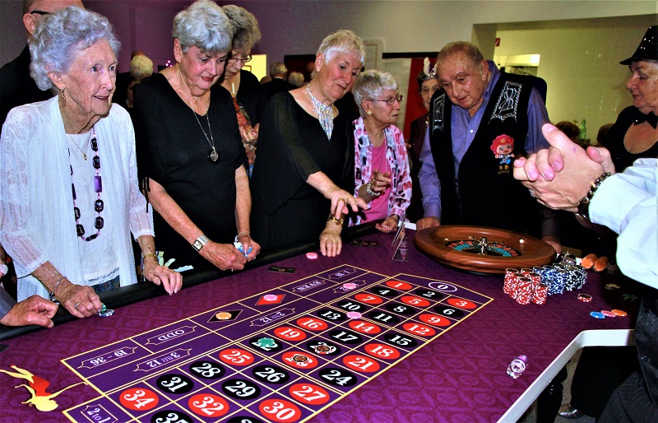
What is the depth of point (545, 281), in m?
1.983
